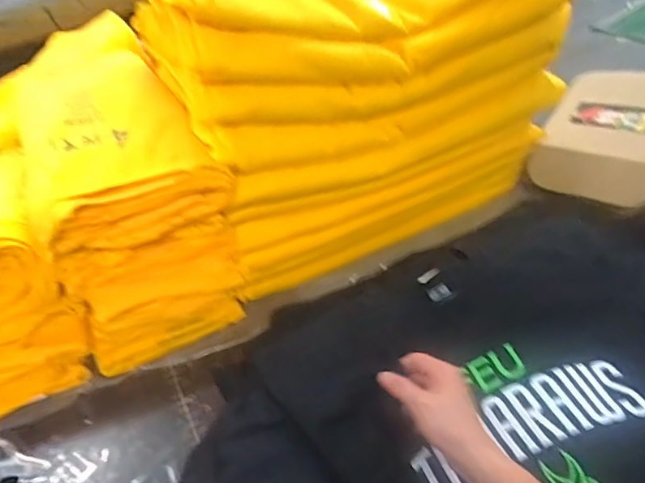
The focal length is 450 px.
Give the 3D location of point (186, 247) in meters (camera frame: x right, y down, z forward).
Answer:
(-0.180, 0.010, 0.585)

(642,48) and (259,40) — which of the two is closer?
(259,40)

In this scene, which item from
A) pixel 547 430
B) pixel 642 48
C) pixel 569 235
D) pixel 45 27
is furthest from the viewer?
pixel 45 27

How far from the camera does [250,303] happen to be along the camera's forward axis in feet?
2.28

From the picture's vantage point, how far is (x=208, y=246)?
595 millimetres

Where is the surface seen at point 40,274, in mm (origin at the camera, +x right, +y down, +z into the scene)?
(-341, 41, 526)

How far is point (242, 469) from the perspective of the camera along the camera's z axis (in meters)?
0.45

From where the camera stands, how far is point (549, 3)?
65.7cm

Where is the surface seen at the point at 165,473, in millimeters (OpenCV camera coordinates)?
(-200, 295, 542)

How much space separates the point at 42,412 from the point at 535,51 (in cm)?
87.2

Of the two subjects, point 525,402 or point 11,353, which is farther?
point 11,353

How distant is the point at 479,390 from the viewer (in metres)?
0.52

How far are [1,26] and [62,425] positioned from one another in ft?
5.30

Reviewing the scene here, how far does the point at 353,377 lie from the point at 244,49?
0.37 m

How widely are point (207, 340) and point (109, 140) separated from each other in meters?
0.31

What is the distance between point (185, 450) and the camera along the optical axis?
56.0 centimetres

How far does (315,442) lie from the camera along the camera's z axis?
0.46m

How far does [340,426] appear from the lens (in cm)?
46.9

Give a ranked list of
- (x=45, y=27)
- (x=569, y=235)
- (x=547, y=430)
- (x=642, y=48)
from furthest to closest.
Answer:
(x=45, y=27) > (x=642, y=48) > (x=569, y=235) > (x=547, y=430)

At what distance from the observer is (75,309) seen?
58.3 centimetres

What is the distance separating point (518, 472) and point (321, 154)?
1.368 ft

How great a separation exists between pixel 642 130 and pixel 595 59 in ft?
2.05

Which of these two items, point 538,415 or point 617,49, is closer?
point 538,415
